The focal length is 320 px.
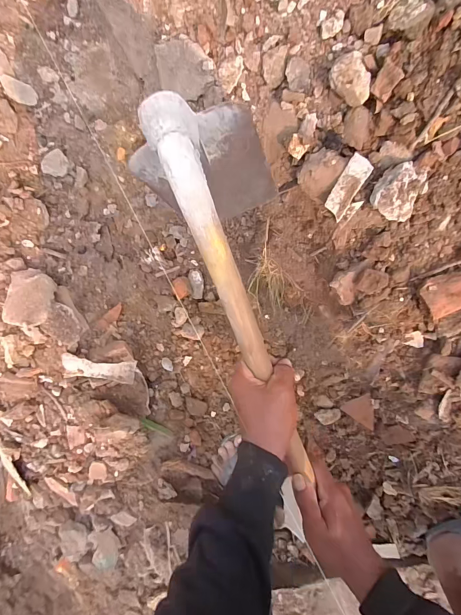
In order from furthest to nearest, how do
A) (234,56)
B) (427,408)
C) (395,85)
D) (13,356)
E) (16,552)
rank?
(16,552) → (13,356) → (427,408) → (234,56) → (395,85)

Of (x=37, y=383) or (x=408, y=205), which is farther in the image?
(x=37, y=383)

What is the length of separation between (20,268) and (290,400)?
71.1 centimetres

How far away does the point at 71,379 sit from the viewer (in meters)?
0.76

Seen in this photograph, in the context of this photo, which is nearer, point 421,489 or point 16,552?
point 421,489

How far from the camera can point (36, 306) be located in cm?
73.2

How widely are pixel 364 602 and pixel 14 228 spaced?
0.93 meters

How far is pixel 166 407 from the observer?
833 mm

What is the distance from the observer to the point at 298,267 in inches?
28.45

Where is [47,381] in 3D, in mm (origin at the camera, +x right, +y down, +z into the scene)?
(-433, 174, 754)

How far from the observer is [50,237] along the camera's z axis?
2.627 ft

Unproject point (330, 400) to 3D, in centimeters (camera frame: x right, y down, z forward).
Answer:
(26.0, 24.3, 83.2)

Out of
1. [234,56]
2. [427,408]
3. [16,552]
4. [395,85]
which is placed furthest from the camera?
[16,552]

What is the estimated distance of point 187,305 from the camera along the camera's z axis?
2.796ft

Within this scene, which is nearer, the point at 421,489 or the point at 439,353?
the point at 439,353

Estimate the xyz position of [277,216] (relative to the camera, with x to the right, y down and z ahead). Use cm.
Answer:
(10.6, -20.5, 71.9)

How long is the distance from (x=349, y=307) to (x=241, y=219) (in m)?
0.33

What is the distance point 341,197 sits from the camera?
0.57 metres

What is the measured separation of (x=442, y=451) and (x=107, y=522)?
0.81 m

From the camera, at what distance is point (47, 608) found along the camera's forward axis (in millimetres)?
1186

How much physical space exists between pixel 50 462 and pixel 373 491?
818 mm

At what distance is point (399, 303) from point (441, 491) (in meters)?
0.45

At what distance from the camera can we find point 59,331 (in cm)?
72.6
